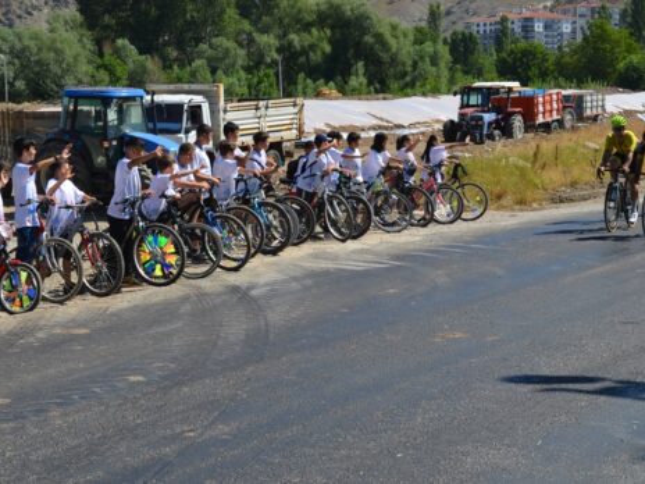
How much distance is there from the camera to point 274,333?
483 inches

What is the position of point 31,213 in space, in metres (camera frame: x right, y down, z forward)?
(-3.19, -0.31, 14.11)

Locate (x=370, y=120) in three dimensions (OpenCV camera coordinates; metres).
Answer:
(2.00, -5.08, 53.91)

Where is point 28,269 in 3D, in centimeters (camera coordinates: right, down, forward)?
(-306, 28, 1344)

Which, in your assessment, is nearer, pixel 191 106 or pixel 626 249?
pixel 626 249

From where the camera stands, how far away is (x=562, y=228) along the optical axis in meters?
21.6

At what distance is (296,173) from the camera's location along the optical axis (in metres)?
19.9

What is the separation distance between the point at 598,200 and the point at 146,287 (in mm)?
14706

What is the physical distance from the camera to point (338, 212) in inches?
770

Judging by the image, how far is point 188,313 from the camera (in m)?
13.4

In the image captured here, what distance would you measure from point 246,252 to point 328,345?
505 cm

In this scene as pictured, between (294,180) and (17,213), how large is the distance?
658 cm

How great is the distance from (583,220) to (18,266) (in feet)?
40.7

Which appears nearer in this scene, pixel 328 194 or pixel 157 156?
pixel 157 156

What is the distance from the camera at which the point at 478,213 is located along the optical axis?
22.9 meters

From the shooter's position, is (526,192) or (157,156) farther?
(526,192)

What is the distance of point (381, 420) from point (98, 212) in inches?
690

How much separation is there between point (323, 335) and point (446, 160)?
12.3m

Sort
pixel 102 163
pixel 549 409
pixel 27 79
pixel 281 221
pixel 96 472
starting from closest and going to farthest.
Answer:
pixel 96 472 → pixel 549 409 → pixel 281 221 → pixel 102 163 → pixel 27 79

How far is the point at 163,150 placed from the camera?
52.9ft

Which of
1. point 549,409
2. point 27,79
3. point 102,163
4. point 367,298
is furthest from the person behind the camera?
point 27,79

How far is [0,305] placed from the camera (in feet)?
44.3

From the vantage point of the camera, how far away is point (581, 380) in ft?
33.6
